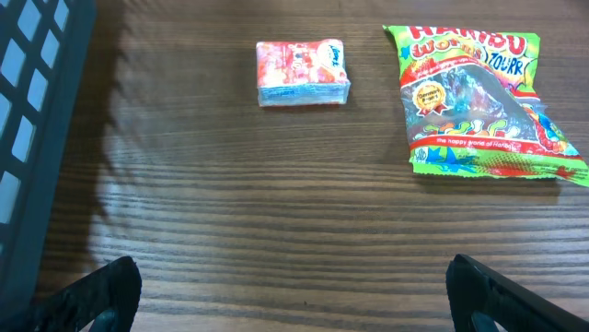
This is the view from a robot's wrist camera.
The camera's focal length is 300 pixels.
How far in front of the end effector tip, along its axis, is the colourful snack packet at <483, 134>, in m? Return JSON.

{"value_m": 0.128}

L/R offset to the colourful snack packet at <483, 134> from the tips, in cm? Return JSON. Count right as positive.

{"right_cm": 13.3}

